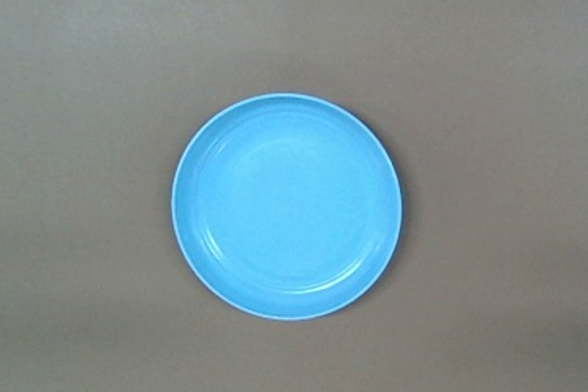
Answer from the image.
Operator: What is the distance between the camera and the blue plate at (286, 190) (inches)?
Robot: Approximately 21.6 inches.
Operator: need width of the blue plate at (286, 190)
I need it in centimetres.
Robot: It measures about 20.0 centimetres.
